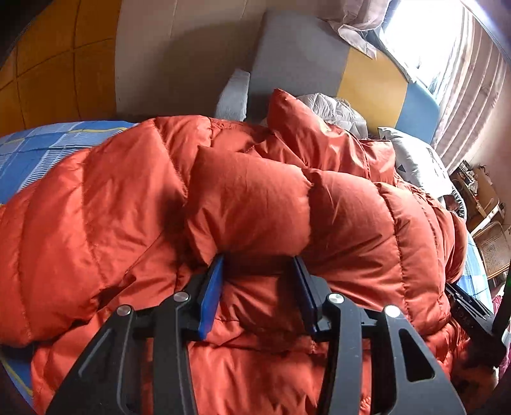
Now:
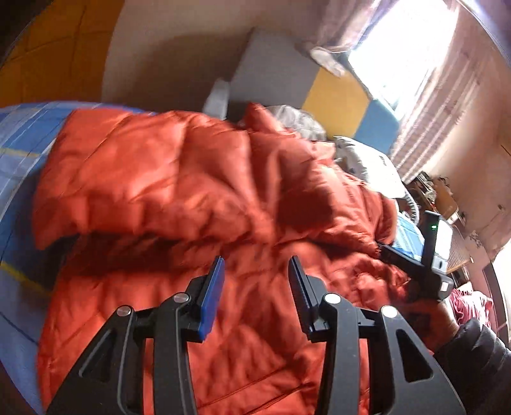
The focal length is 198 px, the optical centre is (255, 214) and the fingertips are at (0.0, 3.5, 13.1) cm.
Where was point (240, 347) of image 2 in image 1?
out of view
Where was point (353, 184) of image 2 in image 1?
[428, 208]
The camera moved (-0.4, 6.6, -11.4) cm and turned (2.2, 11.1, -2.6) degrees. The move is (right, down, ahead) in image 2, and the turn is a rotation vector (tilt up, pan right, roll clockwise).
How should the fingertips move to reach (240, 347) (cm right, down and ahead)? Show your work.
Match in image 1: out of view, so can't triangulate
Estimated depth ~ 11.1 cm
Right of the camera ~ -1.0 cm
Down from the camera ~ 9.0 cm
Offset = (right, down, depth) - fingertips = (-1.0, 9.0, 11.1) - (0.0, 3.5, 13.1) = (-1.0, 5.5, -2.0) cm
Would the fingertips close on that exact spot? no
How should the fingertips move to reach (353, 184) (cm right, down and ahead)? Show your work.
Match in image 1: (428, 208)
Lens distortion: too large to triangulate
Estimated depth ~ 31.6 cm
Right of the camera ~ 17.3 cm
Down from the camera ~ -5.2 cm
Offset = (right, down, depth) - fingertips = (17.3, -5.2, 31.6) - (0.0, 3.5, 13.1) = (17.3, -8.7, 18.5) cm
Would the fingertips close on that exact spot? no
